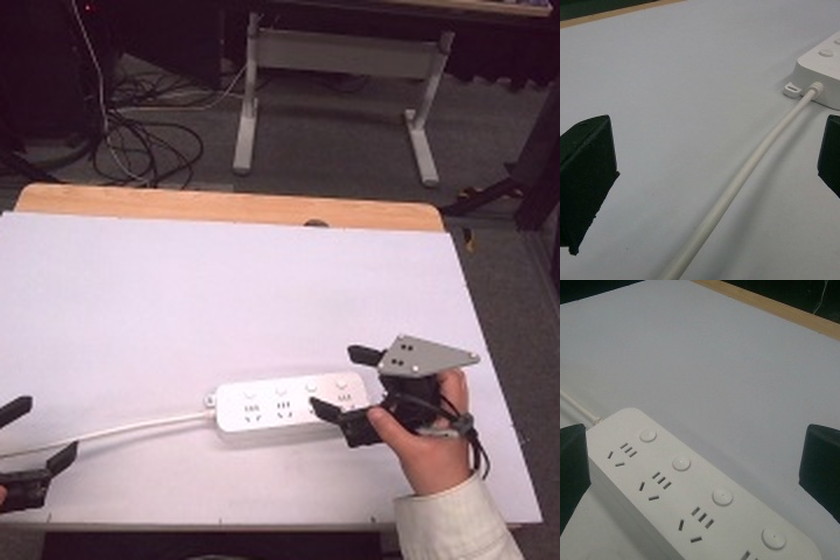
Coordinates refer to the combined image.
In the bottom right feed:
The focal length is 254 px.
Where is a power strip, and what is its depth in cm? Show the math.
Pixel: (693, 495)
Opposite edges: (668, 543), (721, 473)
Size in pixels = sqrt((721 - 668)**2 + (543 - 473)**2) = 88 px
Physical size ~ 6.6 cm
Depth = focal length * physical size / size in pixels = 254 * 6.6 / 88 = 19.0 cm
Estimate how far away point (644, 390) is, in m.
0.321
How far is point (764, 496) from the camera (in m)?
0.219
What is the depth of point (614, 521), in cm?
20.8
